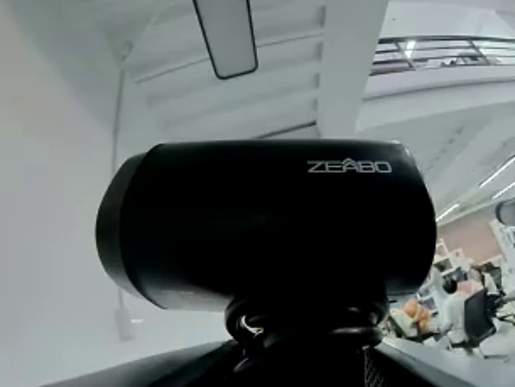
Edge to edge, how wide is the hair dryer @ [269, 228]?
6.7 centimeters

